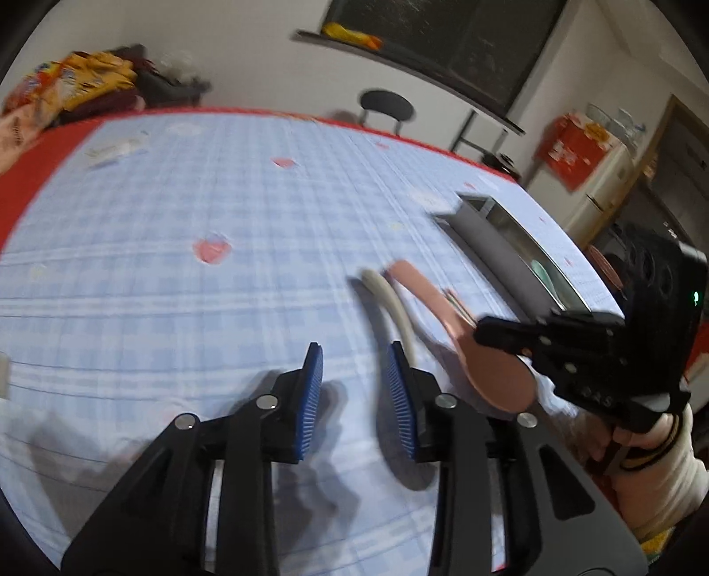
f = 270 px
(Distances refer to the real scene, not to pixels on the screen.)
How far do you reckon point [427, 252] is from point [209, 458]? 24.6 cm
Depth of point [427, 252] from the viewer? 26.1 cm
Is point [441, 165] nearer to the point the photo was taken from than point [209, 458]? no
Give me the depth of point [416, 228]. 28.5 cm
